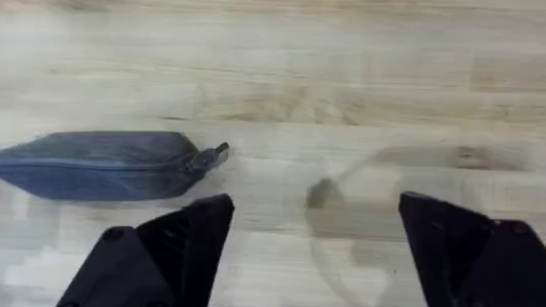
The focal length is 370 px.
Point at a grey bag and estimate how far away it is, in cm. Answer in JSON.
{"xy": [89, 166], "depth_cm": 37.4}
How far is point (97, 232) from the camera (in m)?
0.473
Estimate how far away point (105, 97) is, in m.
0.475
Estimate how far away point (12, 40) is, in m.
0.490
